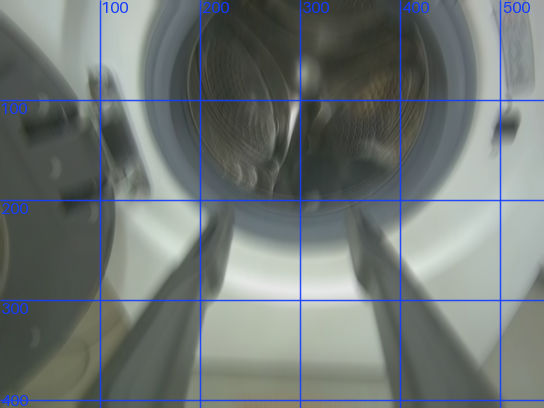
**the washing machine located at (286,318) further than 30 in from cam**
No

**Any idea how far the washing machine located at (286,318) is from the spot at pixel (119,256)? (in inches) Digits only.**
10.3

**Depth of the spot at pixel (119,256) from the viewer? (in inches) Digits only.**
16.3

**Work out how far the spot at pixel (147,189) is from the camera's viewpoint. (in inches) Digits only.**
14.2

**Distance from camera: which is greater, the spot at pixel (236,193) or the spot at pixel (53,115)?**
spot at pixel (236,193)

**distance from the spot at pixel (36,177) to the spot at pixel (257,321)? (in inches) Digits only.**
13.5

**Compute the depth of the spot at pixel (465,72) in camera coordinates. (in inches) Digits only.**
9.4

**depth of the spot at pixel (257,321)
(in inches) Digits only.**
17.8

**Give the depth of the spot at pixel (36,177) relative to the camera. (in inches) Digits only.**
10.5

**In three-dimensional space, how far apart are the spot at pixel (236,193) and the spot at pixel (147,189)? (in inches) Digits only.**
4.8

